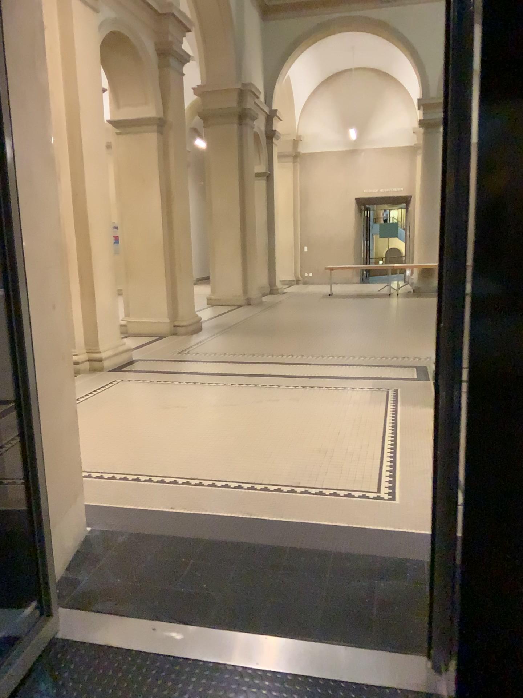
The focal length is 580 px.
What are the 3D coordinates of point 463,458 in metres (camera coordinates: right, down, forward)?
(0.50, 0.28, 1.44)

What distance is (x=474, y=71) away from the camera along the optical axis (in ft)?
4.93

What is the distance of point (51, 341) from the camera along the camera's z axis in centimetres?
245

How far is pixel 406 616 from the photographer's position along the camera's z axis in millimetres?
2119

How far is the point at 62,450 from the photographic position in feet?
8.52

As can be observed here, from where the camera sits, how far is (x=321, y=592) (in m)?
2.30

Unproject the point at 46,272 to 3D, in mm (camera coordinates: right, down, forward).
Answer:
(-883, -303, 2359)

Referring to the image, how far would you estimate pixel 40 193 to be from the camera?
2.29 m

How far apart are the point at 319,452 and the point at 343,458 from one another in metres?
0.18

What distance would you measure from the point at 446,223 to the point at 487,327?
45cm

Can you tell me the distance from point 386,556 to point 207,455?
1.58m

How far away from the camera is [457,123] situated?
1584 millimetres

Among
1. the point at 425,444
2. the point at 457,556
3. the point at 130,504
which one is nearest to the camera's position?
the point at 457,556

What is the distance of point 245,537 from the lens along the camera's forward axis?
2764mm

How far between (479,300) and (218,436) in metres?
3.08

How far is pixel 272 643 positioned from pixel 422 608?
0.58 m

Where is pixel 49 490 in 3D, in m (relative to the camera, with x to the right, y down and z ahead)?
(-0.91, 0.61, 2.47)

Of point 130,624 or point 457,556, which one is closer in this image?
point 457,556

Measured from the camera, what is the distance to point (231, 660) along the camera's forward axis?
199 cm

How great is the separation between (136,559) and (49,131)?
190cm

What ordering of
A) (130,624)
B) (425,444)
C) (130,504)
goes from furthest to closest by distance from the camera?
(425,444)
(130,504)
(130,624)

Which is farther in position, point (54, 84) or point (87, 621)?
point (54, 84)

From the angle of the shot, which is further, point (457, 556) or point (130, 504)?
point (130, 504)
